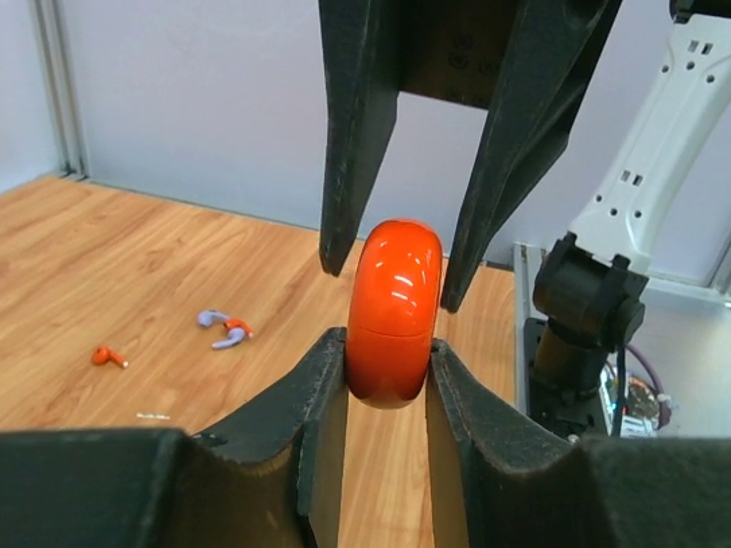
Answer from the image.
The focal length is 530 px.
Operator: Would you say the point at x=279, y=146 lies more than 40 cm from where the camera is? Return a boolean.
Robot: true
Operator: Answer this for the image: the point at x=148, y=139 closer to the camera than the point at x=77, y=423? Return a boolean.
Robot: false
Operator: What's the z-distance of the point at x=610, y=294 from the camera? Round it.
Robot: 41 cm
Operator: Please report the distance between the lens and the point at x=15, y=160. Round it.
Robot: 80 cm
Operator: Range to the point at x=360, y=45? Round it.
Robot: 13 cm
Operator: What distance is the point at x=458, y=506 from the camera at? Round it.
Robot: 6 cm
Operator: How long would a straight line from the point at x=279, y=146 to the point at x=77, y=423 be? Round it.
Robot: 51 cm
